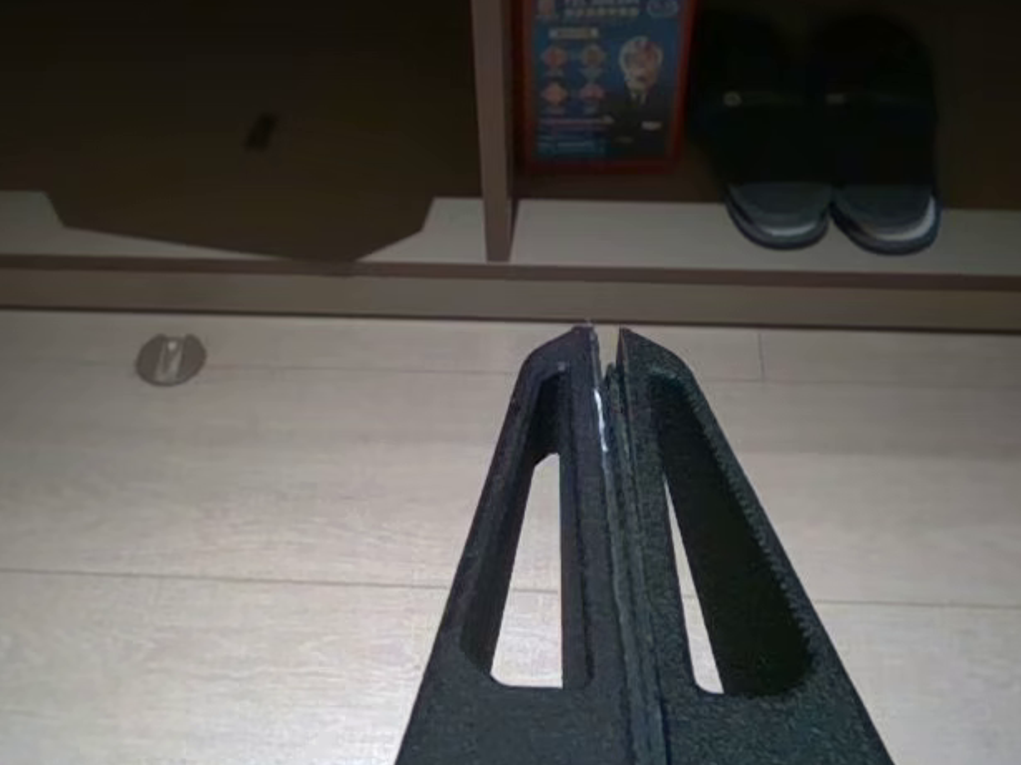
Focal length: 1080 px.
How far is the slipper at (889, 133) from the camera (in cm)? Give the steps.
Actual size ≈ 9.7 cm
Opposite edges: (825, 138), (935, 130)
Size in pixels = sqrt((935 - 825)^2 + (138 - 130)^2) = 110 px
Distance = focal length * actual size / size in pixels = 1080 * 9.7 / 110 = 95.2 cm
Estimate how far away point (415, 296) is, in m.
0.915
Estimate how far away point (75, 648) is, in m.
0.775
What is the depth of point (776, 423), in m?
0.871
